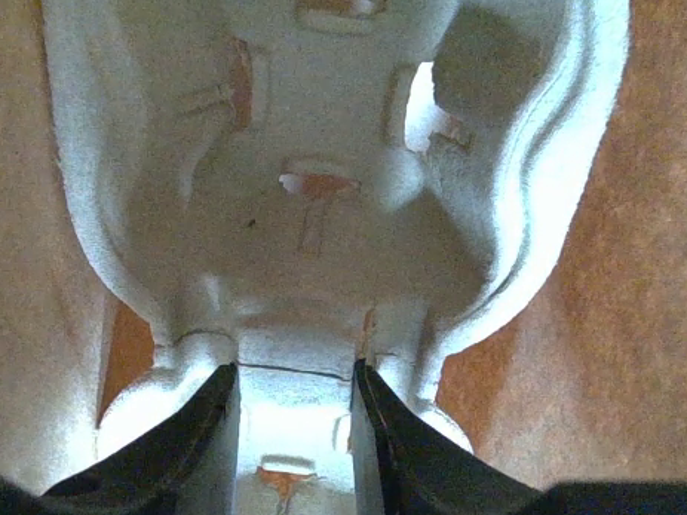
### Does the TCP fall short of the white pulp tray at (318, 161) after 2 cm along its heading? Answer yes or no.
yes

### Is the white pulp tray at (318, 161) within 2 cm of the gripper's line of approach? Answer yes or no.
no

